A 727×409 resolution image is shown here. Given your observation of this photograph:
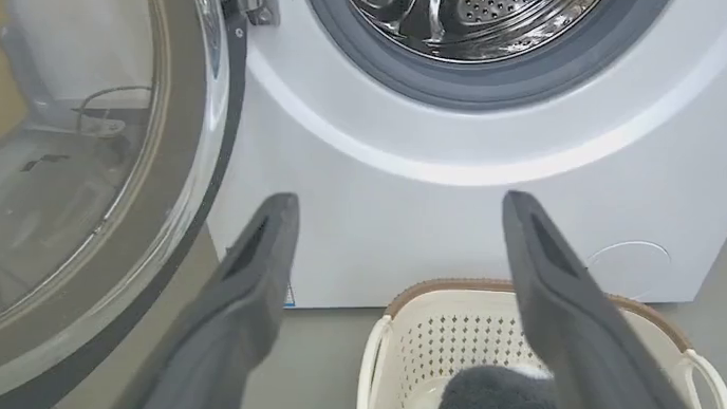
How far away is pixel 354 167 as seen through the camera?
54.2cm

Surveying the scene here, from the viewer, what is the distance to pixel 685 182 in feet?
1.73

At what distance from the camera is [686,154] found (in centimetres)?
50.3

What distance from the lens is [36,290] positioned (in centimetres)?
32.9

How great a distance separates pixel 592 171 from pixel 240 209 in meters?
0.39

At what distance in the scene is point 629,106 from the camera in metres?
0.49

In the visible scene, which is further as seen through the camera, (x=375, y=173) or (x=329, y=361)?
(x=329, y=361)

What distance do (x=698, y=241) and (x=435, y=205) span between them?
321 mm

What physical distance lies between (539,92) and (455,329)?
27.2cm

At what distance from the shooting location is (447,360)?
0.59 meters

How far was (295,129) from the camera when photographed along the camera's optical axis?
517 millimetres

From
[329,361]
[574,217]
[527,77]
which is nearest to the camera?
[527,77]

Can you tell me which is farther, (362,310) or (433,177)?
(362,310)

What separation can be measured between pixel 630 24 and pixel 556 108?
10.2cm

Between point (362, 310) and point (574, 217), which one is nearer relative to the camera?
point (574, 217)

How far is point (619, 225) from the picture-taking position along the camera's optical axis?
0.57m

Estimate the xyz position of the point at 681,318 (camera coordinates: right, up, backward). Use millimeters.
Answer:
(428, -156, -669)

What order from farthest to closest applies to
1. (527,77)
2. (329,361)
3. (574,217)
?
(329,361)
(574,217)
(527,77)

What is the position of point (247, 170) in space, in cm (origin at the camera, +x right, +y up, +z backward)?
(-12.2, 3.6, -55.2)

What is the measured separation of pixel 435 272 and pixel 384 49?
284 mm

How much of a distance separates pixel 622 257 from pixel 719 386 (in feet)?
0.69

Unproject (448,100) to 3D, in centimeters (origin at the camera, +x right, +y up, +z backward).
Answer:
(8.3, 10.4, -50.9)

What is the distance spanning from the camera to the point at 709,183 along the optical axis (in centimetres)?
52.4
